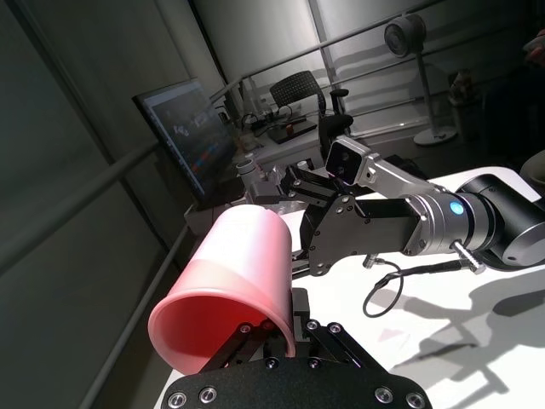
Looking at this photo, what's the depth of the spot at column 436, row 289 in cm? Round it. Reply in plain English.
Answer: Looks like 47 centimetres.
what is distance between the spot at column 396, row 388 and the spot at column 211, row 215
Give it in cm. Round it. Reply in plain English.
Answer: The distance is about 120 centimetres.
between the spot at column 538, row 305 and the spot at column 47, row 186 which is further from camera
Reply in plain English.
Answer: Probably the spot at column 47, row 186.
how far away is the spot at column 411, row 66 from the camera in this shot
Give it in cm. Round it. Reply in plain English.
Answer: Approximately 318 centimetres.
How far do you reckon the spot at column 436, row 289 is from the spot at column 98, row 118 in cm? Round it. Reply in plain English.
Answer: 135 centimetres
